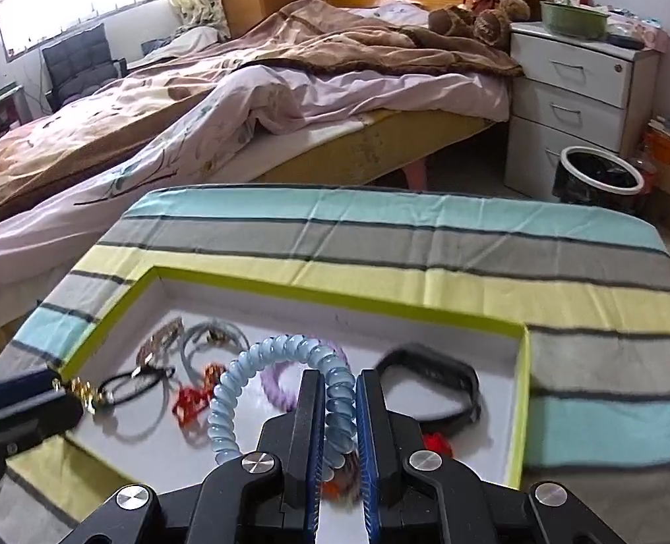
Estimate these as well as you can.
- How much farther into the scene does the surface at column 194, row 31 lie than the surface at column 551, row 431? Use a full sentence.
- Taking the surface at column 551, row 431 as the reference, the surface at column 194, row 31 is farther away by 206.8 cm.
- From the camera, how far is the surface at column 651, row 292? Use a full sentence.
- The estimated depth of the surface at column 651, row 292 from the camera is 25.0 cm.
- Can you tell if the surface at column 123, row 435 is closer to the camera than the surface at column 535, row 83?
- Yes.
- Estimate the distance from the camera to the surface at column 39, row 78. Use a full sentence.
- Along the camera's viewing axis, the surface at column 39, row 78 is 190.5 cm out.
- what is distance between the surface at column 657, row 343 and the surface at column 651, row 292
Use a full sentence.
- The distance of the surface at column 657, row 343 from the surface at column 651, row 292 is about 5.4 cm.
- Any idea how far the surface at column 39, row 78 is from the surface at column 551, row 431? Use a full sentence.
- A string stretched from the surface at column 39, row 78 to the surface at column 551, row 431 would measure 300.5 cm.
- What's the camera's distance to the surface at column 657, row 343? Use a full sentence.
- In camera coordinates, the surface at column 657, row 343 has a depth of 21.6 cm.
